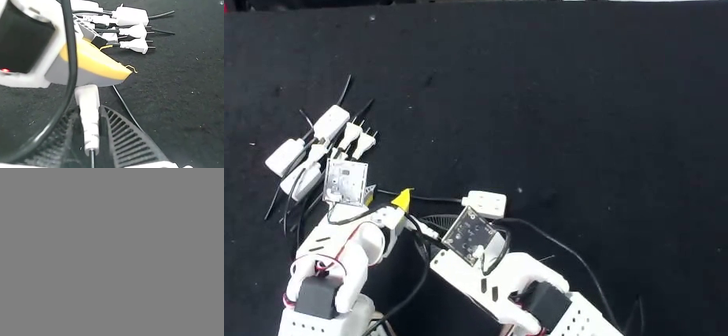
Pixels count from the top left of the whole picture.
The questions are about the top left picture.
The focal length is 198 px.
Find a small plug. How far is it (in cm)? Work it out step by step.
Position in the image: (88, 100)
Endpoints: (85, 85), (94, 150)
Apparent size = √((94 − 85)² + (150 − 85)²) = 66 px
Physical size ≈ 3.9 cm
Depth = focal length × physical size ÷ apparent size = 198 × 3.9 ÷ 66 = 11.7 cm
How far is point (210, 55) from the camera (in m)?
0.28
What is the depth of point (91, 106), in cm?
12.1
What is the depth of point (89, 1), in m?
0.34
